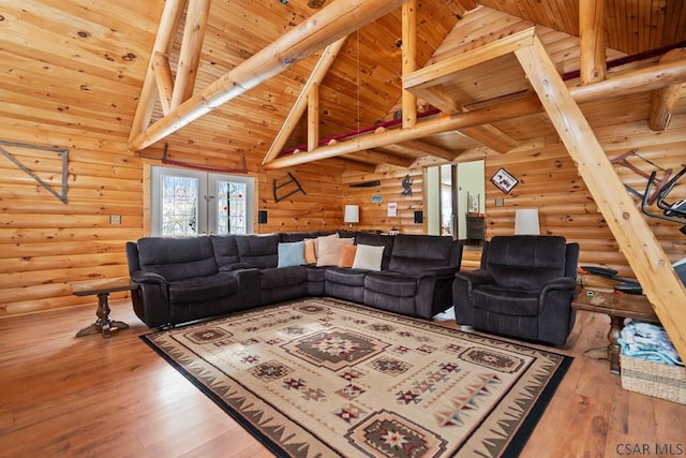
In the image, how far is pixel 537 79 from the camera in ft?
7.68

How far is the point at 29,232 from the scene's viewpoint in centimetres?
404

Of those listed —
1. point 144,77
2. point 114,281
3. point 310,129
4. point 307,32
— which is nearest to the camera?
point 307,32

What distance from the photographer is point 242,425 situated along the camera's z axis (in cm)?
179

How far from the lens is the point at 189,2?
3318 millimetres

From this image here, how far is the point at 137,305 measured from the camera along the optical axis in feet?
11.3

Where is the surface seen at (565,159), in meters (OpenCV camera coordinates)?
(3.26, -1.02, 4.75)

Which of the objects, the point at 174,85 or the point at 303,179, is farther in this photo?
the point at 303,179

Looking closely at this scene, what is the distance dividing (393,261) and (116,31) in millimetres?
4204

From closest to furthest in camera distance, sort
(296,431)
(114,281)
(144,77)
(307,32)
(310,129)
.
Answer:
(296,431) < (307,32) < (114,281) < (144,77) < (310,129)

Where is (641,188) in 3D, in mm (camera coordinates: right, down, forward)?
(3899, -532, 4230)

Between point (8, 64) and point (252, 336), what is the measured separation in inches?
152

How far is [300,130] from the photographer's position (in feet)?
20.7

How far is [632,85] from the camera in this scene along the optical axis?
254 cm

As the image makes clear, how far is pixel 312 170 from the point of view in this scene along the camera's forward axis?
7168 mm

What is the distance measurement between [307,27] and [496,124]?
122 inches

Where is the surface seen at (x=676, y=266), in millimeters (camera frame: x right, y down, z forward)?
(2452, 276, 2379)

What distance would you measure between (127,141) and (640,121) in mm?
7013

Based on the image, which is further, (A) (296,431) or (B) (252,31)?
(B) (252,31)

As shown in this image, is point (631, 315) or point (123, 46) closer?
point (631, 315)

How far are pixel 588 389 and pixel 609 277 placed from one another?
295cm

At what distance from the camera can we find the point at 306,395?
2.08 m

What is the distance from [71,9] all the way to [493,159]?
5.81 metres
